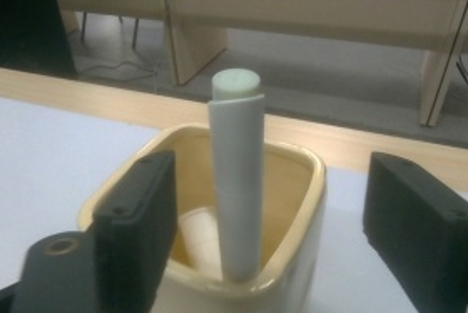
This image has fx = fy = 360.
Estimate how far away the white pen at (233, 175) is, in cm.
8.1
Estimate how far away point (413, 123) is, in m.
1.688
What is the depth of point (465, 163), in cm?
36.6
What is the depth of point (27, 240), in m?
0.272
